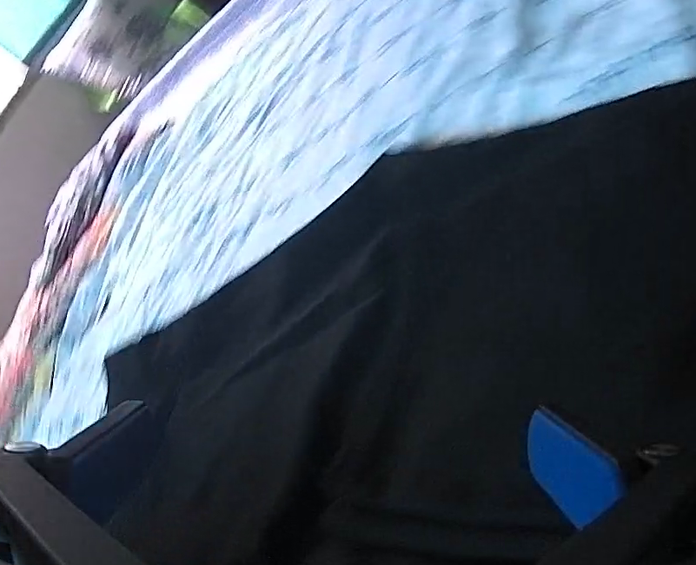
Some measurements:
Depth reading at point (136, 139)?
Looks like 141 centimetres.
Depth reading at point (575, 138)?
Looks like 24 centimetres.
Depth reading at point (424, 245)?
Looks like 28 centimetres.
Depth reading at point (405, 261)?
Looks like 29 centimetres.
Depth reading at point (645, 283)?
Looks like 18 centimetres.
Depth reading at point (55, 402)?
Looks like 70 centimetres.
